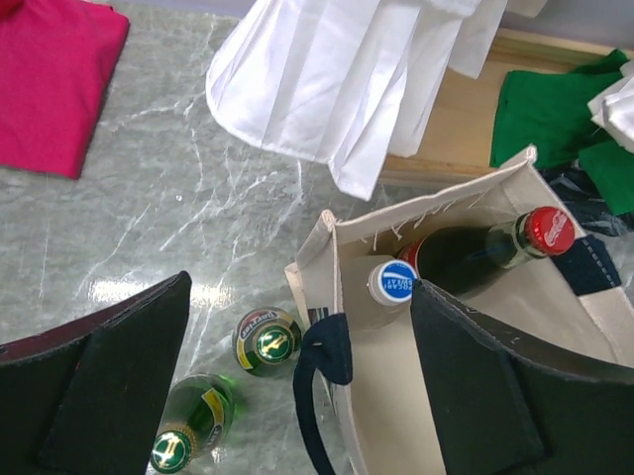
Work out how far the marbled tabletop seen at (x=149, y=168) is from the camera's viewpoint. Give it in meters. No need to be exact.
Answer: 0.47 meters
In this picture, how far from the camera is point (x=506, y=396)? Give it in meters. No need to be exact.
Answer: 0.07 meters
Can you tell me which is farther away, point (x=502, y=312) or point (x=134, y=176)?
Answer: Point (x=134, y=176)
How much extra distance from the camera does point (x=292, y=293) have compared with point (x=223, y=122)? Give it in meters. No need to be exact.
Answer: 0.25 meters
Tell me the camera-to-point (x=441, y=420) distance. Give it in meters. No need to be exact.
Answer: 0.11 meters
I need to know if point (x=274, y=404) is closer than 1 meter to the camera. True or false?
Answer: True
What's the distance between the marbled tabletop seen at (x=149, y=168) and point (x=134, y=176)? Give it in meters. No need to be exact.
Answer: 0.02 meters
